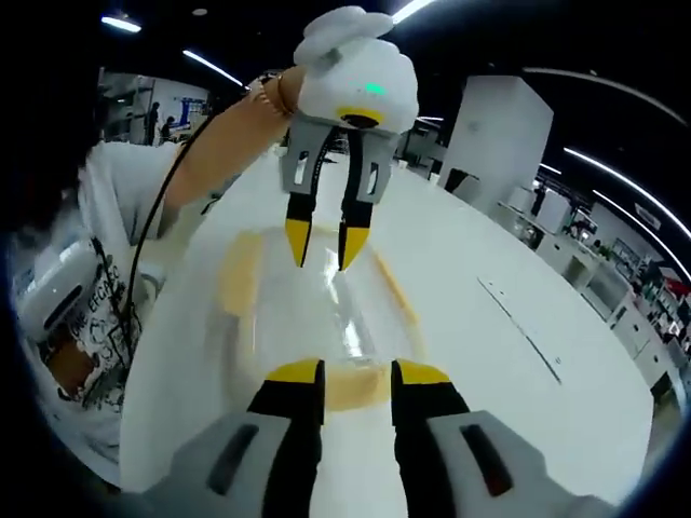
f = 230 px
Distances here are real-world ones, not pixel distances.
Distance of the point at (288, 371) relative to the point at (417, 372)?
5.8cm.
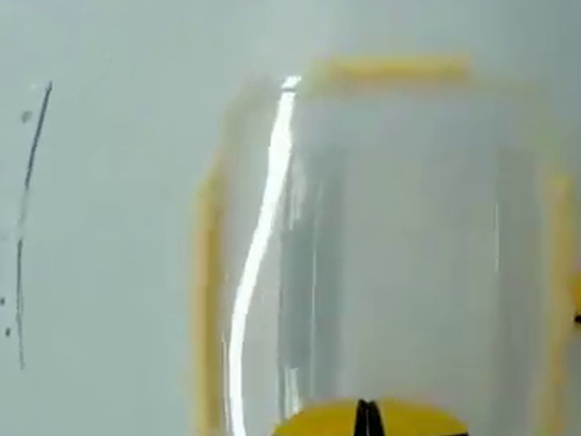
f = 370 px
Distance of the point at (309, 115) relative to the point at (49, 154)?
26.6cm.
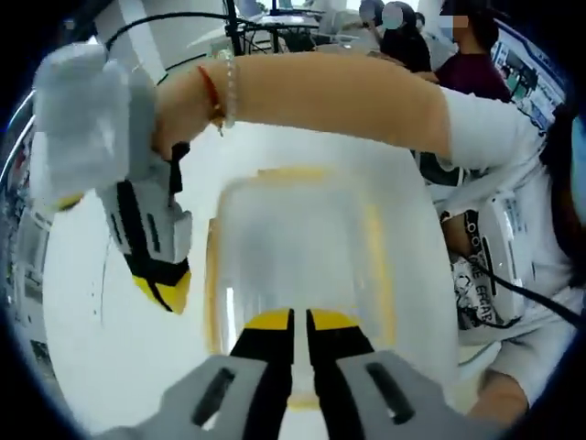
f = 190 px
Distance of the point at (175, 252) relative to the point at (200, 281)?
13.4cm.
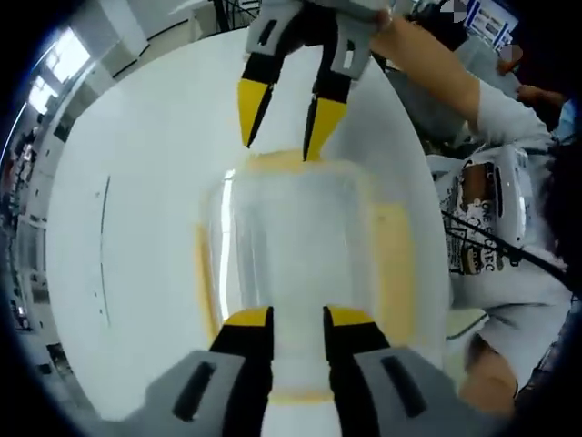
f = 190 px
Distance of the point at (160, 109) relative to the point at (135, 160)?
11.6cm.
